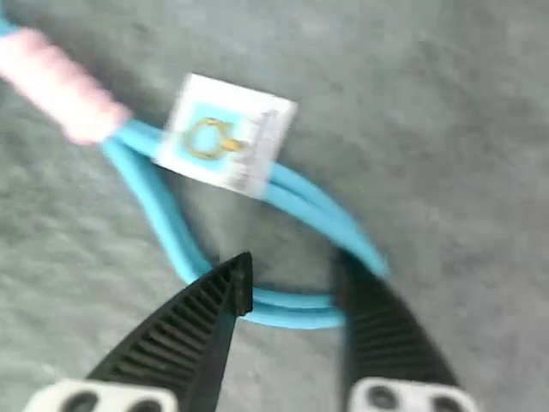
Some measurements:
The real-world distance between the spot at (x=445, y=139) and the spot at (x=475, y=102) is approximately 0.5 inches.
The spot at (x=371, y=224) has a depth from the camera of 4.5 inches.
The distance separating the spot at (x=318, y=69) and the spot at (x=344, y=118) is roughly 0.6 inches.
The z-distance from the camera to the spot at (x=445, y=139) is 4.3 inches.
From the viewpoint of this photo, the spot at (x=475, y=102) is 4.2 inches away.
